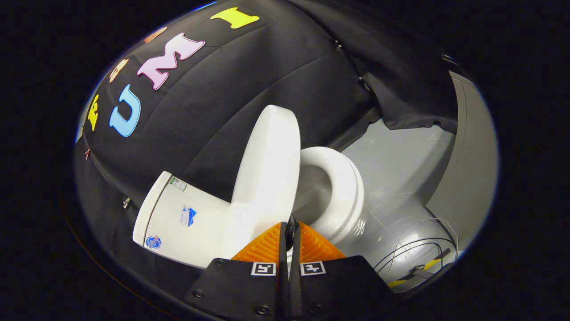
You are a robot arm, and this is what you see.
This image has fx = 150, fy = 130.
Input: How far away does the point at (234, 175) sit from the point where this was shot in centimeters? Answer in a sentence.
Output: Seen from the camera, the point at (234, 175) lies at a depth of 80.0cm.
Input: Check whether the distance from the camera to the tank seen at (183, 218) exceeds 20cm.
Output: Yes.
Input: quick q: the point at (230, 154) under 40cm from the cam?
Output: No.
Input: Measured from the camera, is the point at (323, 126) farther than the point at (223, 103)?
Output: Yes.
